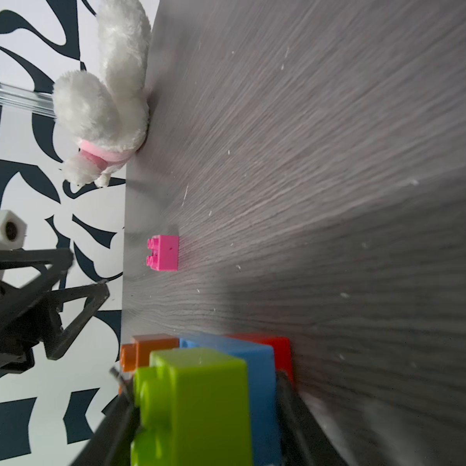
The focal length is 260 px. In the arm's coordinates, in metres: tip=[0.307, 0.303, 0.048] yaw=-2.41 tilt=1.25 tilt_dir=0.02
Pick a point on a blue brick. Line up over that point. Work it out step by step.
Blue brick: at (261, 363)
Going straight down, the gripper lands at: (291, 373)
Gap right in the picture: about 0.017 m, after correcting for the viewing angle (in raw pixels, the point is left of the landing spot)
Gap up in the picture: about 0.010 m
Picture right, in the arm's axes = (cos(yaw), sin(yaw)) = (cos(-2.41), sin(-2.41)) = (-0.744, -0.668)
Picture up, in the arm's axes = (-sin(yaw), cos(yaw)) = (0.668, -0.744)
Move = gap right * picture right + gap up * picture up = 0.017 * (-0.744, -0.668) + 0.010 * (0.668, -0.744) = (-0.006, -0.019) m
Target = tip + move = (0.307, 0.303) + (-0.006, -0.019) = (0.301, 0.284) m
Distance to move = sqrt((-0.006)^2 + (-0.019)^2) = 0.01992 m
Lined up before moving (within 0.02 m)? 0.01992 < 0.02, so yes
